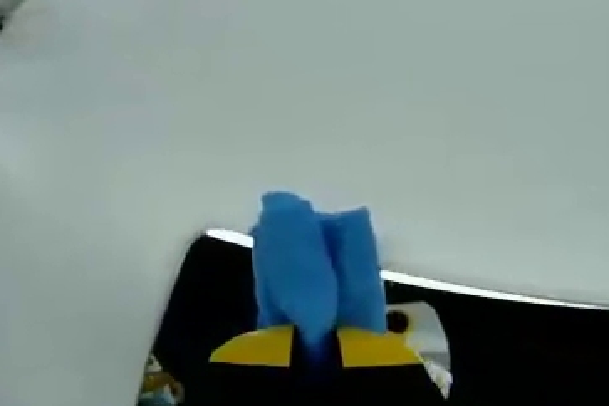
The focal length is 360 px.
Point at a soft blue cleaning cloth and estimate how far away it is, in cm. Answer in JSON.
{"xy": [314, 260], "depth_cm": 11.0}
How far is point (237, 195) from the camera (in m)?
0.169
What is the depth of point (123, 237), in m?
0.176
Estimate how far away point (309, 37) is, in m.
0.203
